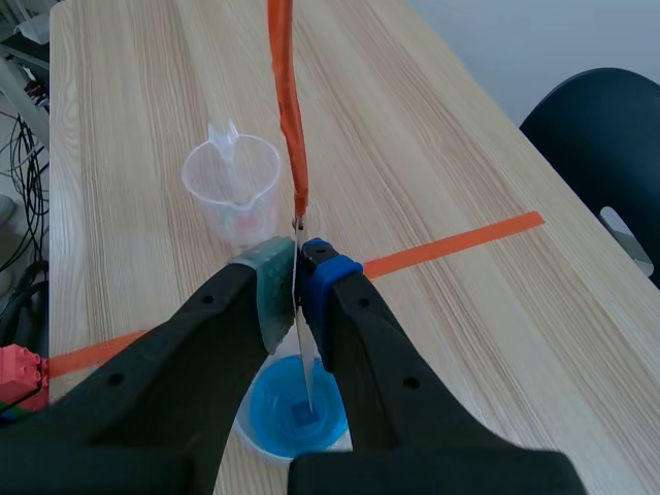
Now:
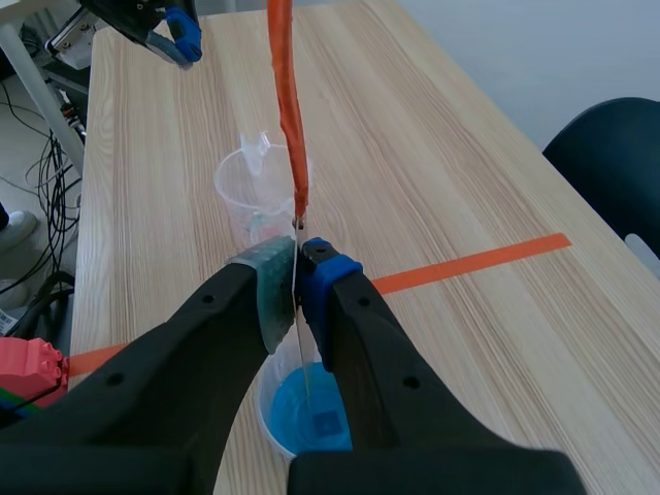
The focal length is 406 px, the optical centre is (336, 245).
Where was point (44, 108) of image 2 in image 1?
[7, 89]
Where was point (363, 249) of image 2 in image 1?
[339, 237]
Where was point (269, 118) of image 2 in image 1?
[241, 99]
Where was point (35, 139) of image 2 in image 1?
[3, 121]
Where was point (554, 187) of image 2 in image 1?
[530, 163]
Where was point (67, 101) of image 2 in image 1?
[33, 79]
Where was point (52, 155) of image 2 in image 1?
[22, 136]
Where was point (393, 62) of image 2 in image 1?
[368, 33]
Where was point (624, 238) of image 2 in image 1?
[598, 213]
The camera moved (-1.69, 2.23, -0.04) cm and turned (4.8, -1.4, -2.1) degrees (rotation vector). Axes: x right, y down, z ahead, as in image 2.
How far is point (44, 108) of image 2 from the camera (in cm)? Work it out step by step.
Match in image 1: (7, 89)
Lens distortion: small
With the camera's turn undone = (7, 89) rotated by (-4.8, 1.4, 2.1) degrees = (37, 118)
Disparity in y = 118 - 108 = 10 px
Pixels from centre = 118 - 245 = -127 px
Depth = (focal length * move down - pixels from centre * move ahead) / disparity = (406 * 2.23 - (-127) * (-0.04)) / 10 = (905.38 - 5.08) / 10 = 900.3 / 10 = 90.0 cm
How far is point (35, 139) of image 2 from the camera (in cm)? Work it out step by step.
Match in image 1: (3, 121)
Lens distortion: too large to triangulate
Depth ~ 160.2 cm
